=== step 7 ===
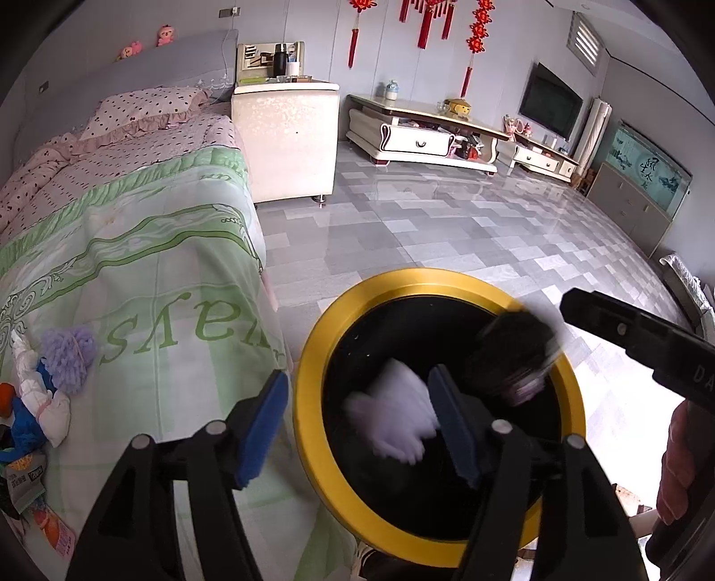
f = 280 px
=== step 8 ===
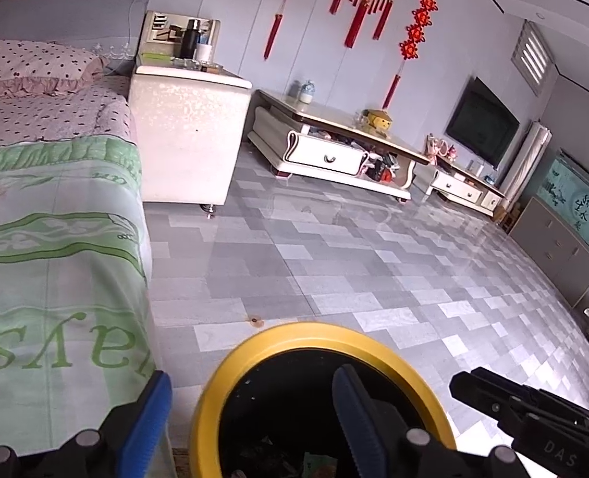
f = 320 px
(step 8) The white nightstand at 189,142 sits 1.158 m from the camera.
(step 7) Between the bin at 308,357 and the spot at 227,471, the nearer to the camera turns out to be the spot at 227,471.
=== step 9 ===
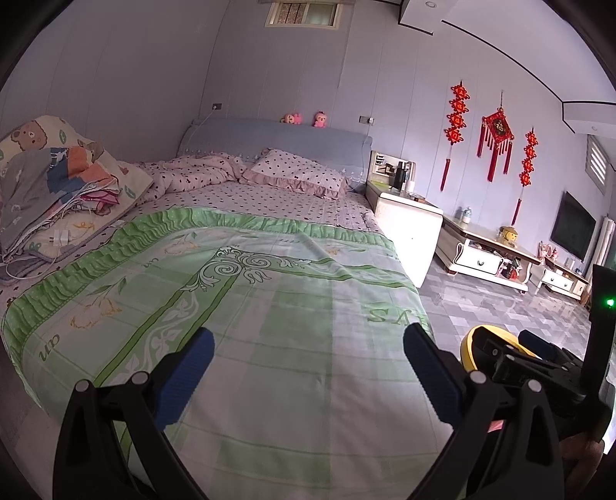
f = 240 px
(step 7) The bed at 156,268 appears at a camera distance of 0.258 m.
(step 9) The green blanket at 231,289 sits 0.489 m from the camera.
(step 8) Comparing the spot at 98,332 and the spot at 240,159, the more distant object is the spot at 240,159.
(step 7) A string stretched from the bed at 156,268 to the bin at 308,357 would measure 0.227 m.
